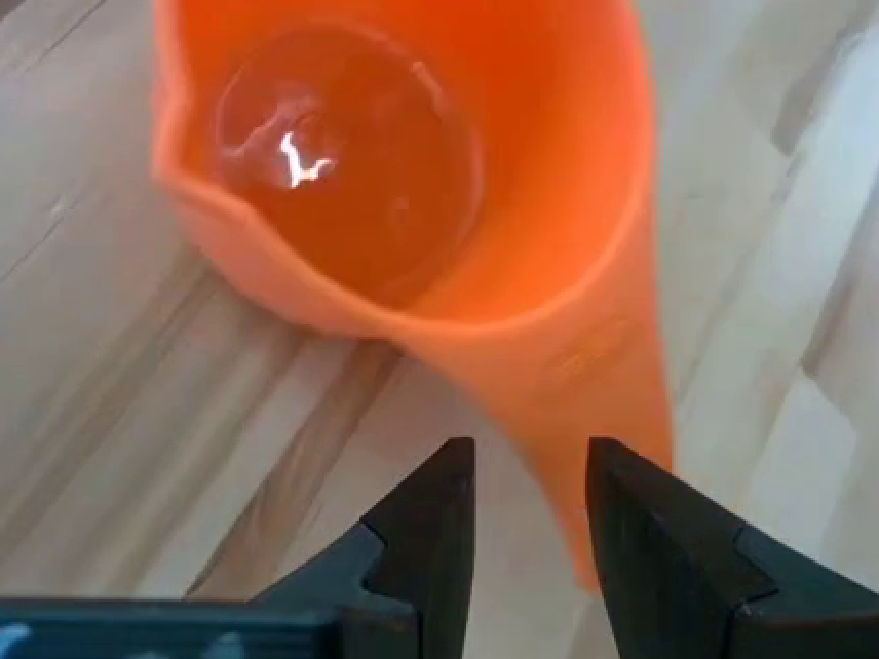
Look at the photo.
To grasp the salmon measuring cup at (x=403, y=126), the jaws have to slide left.
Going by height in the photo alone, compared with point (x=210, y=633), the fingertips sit higher.
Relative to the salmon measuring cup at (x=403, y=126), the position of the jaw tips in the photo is lower.
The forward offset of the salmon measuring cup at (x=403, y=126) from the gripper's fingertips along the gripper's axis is 6.3 cm.
